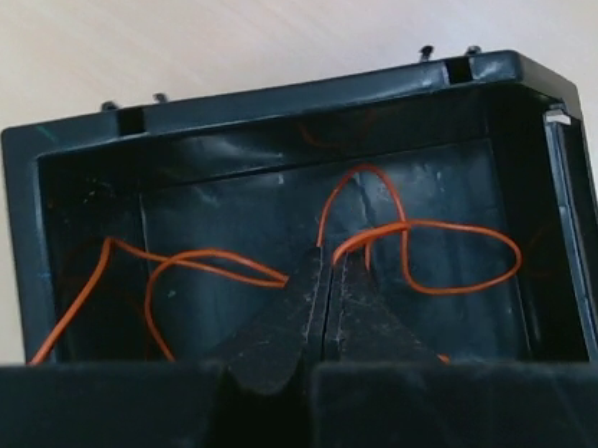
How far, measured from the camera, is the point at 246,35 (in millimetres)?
225

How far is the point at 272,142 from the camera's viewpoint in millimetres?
174

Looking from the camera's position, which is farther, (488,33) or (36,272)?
(488,33)

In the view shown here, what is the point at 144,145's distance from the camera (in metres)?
0.154

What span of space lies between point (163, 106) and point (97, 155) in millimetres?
22

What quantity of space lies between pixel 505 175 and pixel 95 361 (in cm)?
15.3

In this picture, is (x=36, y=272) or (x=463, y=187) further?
(x=463, y=187)

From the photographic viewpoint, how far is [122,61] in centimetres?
22.7

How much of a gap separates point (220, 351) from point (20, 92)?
0.187 m

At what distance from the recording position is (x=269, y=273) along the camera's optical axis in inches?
8.42

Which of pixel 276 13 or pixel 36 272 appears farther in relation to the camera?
pixel 276 13

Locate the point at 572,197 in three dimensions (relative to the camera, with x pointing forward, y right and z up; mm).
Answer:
(173, 89, 9)

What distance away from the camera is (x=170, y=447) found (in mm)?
34

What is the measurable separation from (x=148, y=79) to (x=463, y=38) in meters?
0.128

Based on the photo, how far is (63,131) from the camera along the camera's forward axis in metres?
0.149

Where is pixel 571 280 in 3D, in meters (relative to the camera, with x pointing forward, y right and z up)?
(0.174, 0.088, -0.018)

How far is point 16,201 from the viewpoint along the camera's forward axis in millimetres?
147

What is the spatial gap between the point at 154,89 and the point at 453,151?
0.396 ft

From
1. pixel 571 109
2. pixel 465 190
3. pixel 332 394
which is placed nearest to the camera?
pixel 332 394

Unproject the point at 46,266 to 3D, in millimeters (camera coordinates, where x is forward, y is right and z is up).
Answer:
(145, -61, -10)

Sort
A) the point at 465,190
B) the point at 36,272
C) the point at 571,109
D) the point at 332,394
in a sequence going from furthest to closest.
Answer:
the point at 465,190 > the point at 571,109 > the point at 36,272 > the point at 332,394

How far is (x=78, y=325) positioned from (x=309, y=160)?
94 mm

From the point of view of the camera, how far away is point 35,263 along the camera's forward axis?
145mm
